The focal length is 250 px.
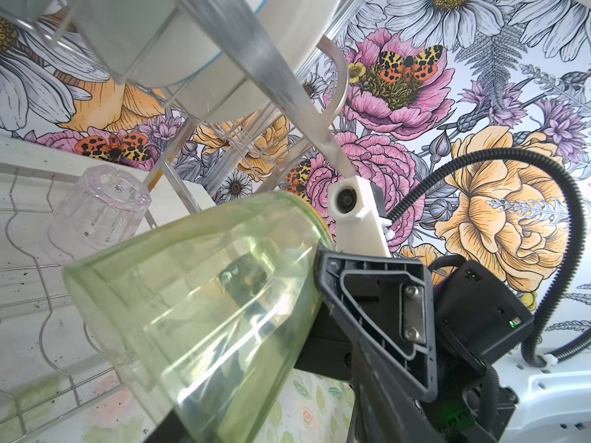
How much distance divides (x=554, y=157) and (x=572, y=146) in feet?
0.111

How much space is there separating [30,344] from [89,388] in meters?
0.070

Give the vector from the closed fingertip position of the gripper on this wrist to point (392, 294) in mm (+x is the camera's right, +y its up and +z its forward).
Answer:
(57, 9, 48)

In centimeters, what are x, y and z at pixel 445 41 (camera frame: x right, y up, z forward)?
(38.4, 43.2, 62.6)

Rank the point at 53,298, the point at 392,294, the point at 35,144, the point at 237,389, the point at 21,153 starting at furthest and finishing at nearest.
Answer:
the point at 35,144
the point at 21,153
the point at 53,298
the point at 392,294
the point at 237,389

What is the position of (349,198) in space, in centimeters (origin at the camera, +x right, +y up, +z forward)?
(4.5, 1.9, 21.0)

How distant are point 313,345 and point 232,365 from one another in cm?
11.3

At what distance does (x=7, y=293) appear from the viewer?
0.261 metres

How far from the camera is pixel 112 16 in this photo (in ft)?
0.315

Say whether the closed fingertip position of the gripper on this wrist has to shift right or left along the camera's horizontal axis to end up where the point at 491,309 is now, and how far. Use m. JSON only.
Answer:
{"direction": "right", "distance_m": 0.145}

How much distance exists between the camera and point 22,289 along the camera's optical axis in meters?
0.272

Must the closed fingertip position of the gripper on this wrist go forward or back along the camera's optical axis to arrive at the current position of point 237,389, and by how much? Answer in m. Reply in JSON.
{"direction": "back", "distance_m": 0.028}

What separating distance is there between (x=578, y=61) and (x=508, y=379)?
682 millimetres

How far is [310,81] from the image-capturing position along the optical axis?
2.464 feet

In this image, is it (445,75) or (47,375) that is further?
(445,75)

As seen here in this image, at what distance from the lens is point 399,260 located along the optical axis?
143mm

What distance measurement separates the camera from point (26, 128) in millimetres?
425

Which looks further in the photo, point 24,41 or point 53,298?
point 24,41

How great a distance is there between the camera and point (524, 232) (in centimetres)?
56.4

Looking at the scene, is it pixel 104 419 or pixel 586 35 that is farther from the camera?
pixel 586 35

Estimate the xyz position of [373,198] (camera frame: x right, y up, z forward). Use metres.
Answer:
(0.064, 0.019, 0.207)

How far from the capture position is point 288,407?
1.424ft

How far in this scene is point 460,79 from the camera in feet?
2.011

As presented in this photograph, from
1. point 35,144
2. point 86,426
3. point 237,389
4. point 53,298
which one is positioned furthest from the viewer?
point 35,144

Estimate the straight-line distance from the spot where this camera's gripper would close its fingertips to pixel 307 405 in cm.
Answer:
46.1

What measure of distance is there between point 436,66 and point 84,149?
849mm

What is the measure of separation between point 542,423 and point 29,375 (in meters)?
0.485
